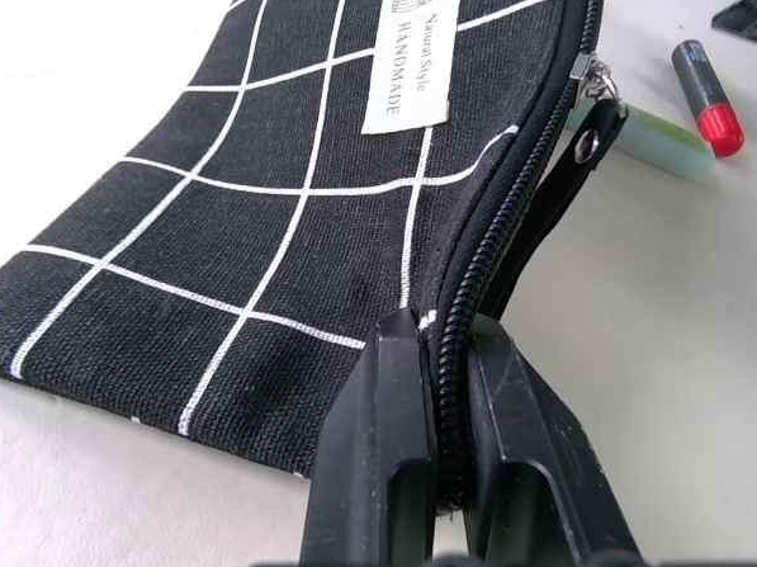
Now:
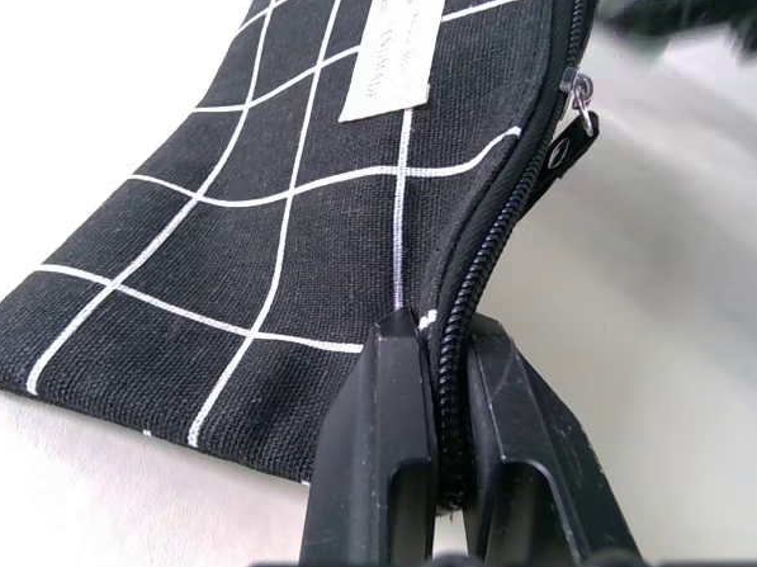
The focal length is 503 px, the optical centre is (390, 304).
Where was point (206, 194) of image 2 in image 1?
[200, 174]
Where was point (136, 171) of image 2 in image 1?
[128, 154]
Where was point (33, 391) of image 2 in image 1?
[18, 374]
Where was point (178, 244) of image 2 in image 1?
[171, 224]
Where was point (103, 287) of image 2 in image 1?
[91, 267]
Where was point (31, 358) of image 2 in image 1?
[15, 340]
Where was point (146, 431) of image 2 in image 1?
[135, 418]
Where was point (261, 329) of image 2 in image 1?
[256, 308]
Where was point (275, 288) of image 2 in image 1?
[273, 271]
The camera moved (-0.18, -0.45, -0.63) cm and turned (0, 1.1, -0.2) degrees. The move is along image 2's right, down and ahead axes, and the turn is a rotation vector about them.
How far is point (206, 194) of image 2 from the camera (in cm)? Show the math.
Same point in image 1: (200, 174)
Lens distortion: small
With the camera's turn undone = (200, 174) rotated by (0, -1.1, 0.2) degrees = (189, 172)
Shift in y = 172 - 194 = -22 px
Pixels from centre = 172 - 304 = -132 px
Depth = (focal length * move down - pixels from centre * move ahead) / shift = (503 * (-0.45) - (-132) * (-0.63)) / (-22) = (-226.35 - 83.16) / (-22) = -309.51 / (-22) = 14.1 cm
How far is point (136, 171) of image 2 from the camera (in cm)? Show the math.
Same point in image 1: (128, 154)
Lens distortion: small
With the camera's turn undone = (128, 154) rotated by (0, -1.1, 0.2) degrees = (116, 152)
Shift in x = 116 - 136 = -20 px
Pixels from centre = 116 - 390 = -274 px
Depth = (focal length * move right - pixels from centre * move ahead) / shift = (503 * (-0.18) - (-274) * (-0.63)) / (-20) = (-90.54 - 172.62) / (-20) = -263.16 / (-20) = 13.2 cm
